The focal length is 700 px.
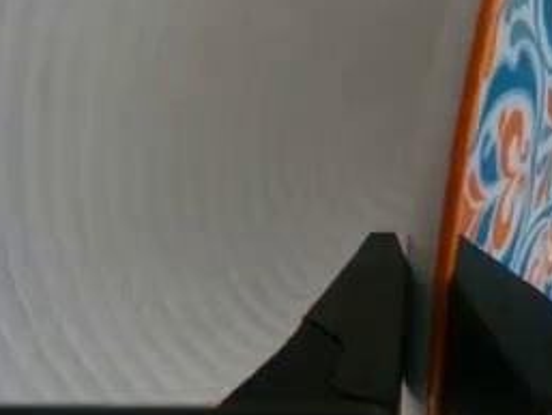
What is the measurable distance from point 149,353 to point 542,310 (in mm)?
108

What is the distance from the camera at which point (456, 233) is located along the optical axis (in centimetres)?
9.1

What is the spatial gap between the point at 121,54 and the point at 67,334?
59 mm

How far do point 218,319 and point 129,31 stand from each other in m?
0.07

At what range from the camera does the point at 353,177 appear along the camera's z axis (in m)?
0.18

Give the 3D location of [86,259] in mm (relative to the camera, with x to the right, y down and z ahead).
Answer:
(-38, 10, 147)

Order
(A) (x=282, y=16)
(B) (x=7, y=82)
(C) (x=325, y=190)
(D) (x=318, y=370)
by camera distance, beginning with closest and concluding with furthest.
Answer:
(D) (x=318, y=370)
(B) (x=7, y=82)
(A) (x=282, y=16)
(C) (x=325, y=190)

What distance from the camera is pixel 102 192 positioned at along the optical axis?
0.14 metres

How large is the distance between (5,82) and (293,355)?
8.5cm

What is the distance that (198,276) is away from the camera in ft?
0.54

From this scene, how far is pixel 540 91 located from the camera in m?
0.14

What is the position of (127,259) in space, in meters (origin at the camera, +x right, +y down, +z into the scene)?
(-0.031, 0.011, 0.152)

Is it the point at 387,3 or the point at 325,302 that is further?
the point at 387,3

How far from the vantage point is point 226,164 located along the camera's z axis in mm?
160

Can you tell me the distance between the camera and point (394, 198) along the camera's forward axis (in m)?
0.19

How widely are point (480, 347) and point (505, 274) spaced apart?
17mm

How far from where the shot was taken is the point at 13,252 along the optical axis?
138 millimetres

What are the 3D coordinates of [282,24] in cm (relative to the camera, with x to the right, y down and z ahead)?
(0.2, -4.1, 15.3)

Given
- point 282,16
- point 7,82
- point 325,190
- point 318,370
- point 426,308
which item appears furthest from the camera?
point 325,190

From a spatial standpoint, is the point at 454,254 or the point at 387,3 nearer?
the point at 454,254

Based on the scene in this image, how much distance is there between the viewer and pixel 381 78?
17.2cm

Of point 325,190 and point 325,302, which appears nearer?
point 325,302

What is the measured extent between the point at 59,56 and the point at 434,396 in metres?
0.09
